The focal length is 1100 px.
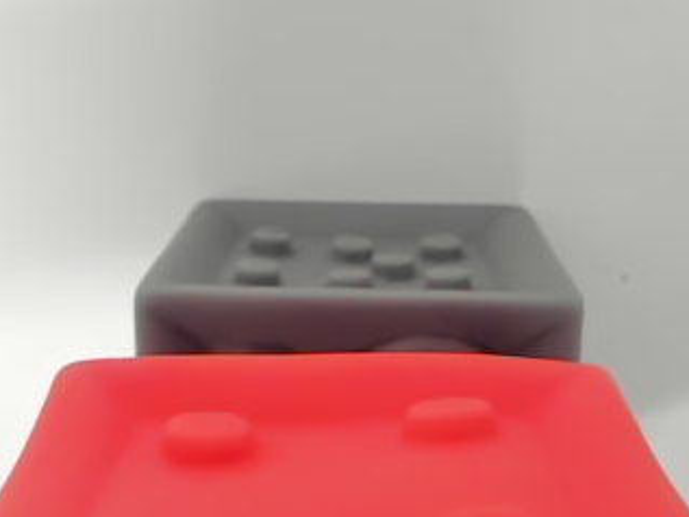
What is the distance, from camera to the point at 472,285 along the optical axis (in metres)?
0.140

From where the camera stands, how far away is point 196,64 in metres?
0.175

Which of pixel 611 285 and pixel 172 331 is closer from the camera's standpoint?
pixel 172 331

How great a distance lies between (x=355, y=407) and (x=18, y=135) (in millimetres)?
103

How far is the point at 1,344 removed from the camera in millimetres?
187

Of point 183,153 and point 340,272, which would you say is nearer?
point 340,272

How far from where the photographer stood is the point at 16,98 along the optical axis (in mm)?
177

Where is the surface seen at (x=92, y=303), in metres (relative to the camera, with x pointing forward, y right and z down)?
(0.185, -0.042, 0.008)

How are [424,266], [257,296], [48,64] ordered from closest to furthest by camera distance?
1. [257,296]
2. [424,266]
3. [48,64]

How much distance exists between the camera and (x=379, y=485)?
0.084 meters

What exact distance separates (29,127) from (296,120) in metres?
0.043

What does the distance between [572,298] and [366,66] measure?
6.1 centimetres

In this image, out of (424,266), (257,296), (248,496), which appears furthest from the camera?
(424,266)

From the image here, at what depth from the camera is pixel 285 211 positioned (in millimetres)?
176

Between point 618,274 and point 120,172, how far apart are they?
0.083 metres

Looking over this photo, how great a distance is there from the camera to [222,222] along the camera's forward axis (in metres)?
0.171

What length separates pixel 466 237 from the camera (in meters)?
0.167

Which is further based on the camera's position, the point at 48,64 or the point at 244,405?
the point at 48,64

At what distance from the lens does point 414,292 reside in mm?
131

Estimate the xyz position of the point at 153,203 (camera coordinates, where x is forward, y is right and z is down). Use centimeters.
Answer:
(18.1, -3.1, -0.9)

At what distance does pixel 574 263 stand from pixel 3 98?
95 mm

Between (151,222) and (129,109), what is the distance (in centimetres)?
1.8

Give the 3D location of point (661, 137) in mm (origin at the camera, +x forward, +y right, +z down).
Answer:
(176, 50, -19)
